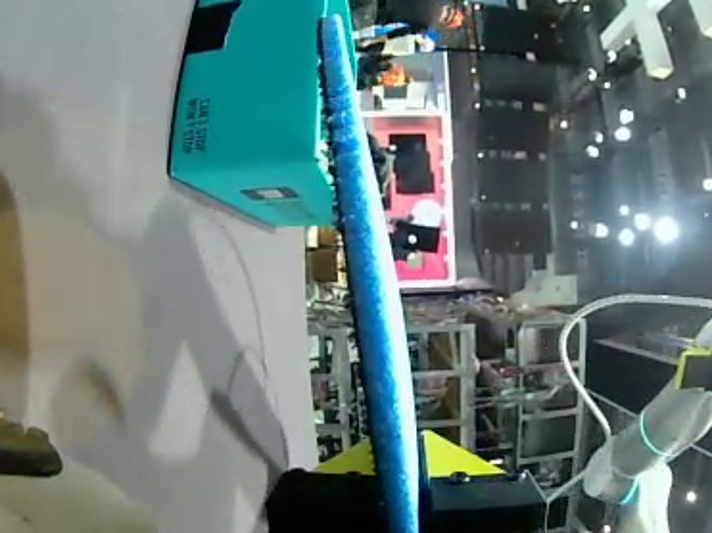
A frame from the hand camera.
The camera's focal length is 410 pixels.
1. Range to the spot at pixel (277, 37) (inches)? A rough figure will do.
13 in
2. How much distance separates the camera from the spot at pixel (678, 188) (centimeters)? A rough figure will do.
410 cm
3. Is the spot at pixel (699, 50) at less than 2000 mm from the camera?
no
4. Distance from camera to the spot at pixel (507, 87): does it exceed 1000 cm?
no
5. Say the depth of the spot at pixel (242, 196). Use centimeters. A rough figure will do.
44 cm
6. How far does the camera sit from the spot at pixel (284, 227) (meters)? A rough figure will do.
0.77 m
